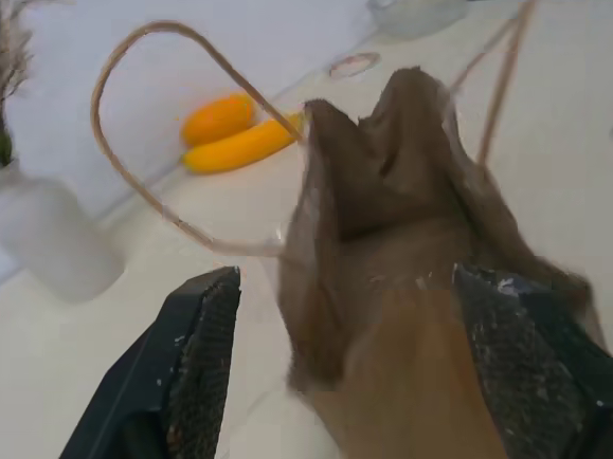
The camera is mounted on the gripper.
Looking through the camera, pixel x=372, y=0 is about thirty inches away.
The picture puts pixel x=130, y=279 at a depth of seventeen inches.
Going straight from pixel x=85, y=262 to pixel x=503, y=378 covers seventeen inches.
